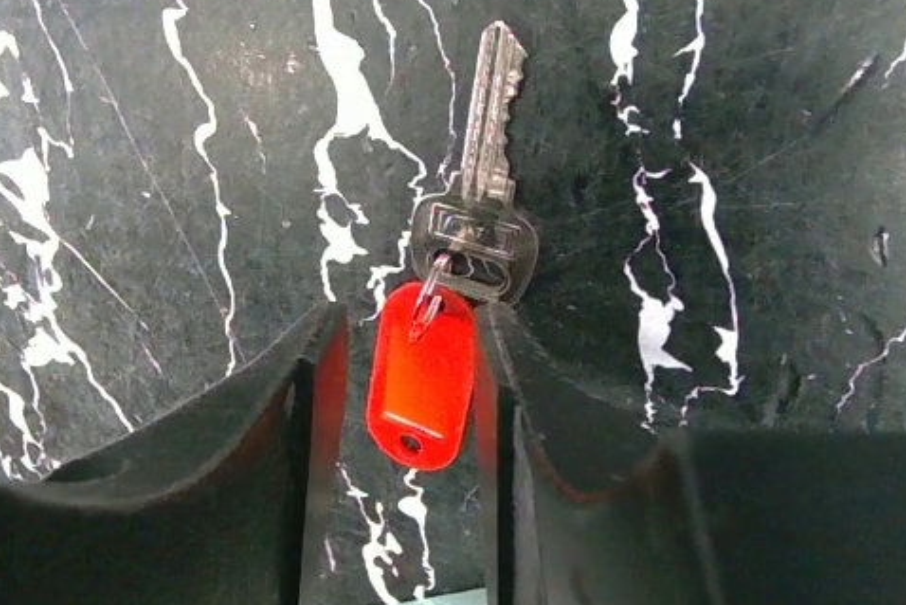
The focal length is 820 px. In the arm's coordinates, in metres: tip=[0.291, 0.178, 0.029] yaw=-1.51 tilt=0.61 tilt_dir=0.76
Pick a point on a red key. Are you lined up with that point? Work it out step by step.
Red key: at (421, 384)
Where the gripper would land if lowered straight down: (430, 293)
Offset right in the image ≈ -0.001 m
Offset up in the image ≈ -0.021 m
Image right, in the arm's axes = (cos(yaw), sin(yaw)) = (cos(-1.51), sin(-1.51)) = (0.061, -0.998)
Image up, in the arm's axes = (-sin(yaw), cos(yaw)) = (0.998, 0.061)
Move = offset right × image right + offset up × image up = -0.001 × (0.061, -0.998) + (-0.021) × (0.998, 0.061) = (-0.021, 0.000) m
Target = tip + move = (0.291, 0.178) + (-0.021, 0.000) = (0.270, 0.178) m
Distance to move = √((-0.021)² + 0.000²) = 0.021 m
Lined up (within 0.02 m)? 0.021 ≥ 0.02, so no
